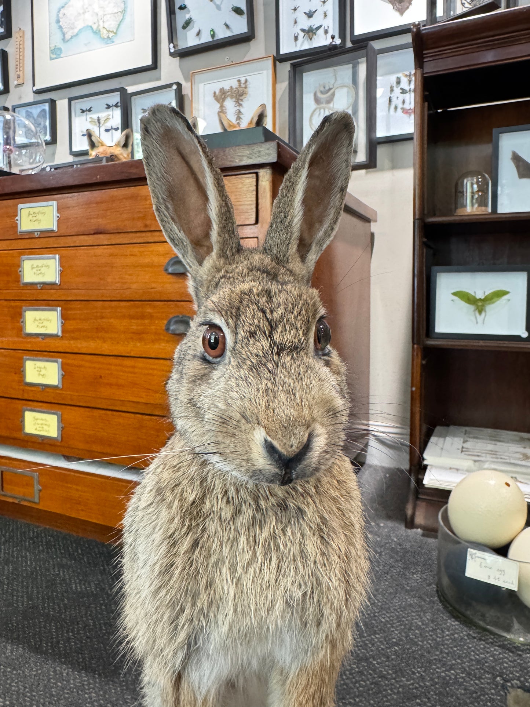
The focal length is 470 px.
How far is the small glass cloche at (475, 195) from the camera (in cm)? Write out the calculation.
Opposite edges: (473, 170), (473, 214)
Actual span ≈ 9.7 cm
Apparent span = 214 - 170 = 44 px
Distance = focal length × actual span / apparent span = 470 × 9.7 / 44 = 103.6 cm
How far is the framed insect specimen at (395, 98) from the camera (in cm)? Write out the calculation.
Opposite edges: (394, 46), (394, 140)
Actual span ≈ 23.7 cm
Apparent span = 140 - 46 = 94 px
Distance = focal length × actual span / apparent span = 470 × 23.7 / 94 = 118.5 cm
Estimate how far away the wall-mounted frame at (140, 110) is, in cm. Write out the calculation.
Opposite edges: (141, 90), (141, 158)
Actual span ≈ 20.6 cm
Apparent span = 158 - 90 = 68 px
Distance = focal length × actual span / apparent span = 470 × 20.6 / 68 = 142.4 cm
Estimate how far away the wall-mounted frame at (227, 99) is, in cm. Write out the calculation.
Opposite edges: (190, 94), (275, 94)
Actual span ≈ 23.5 cm
Apparent span = 275 - 190 = 85 px
Distance = focal length × actual span / apparent span = 470 × 23.5 / 85 = 129.9 cm
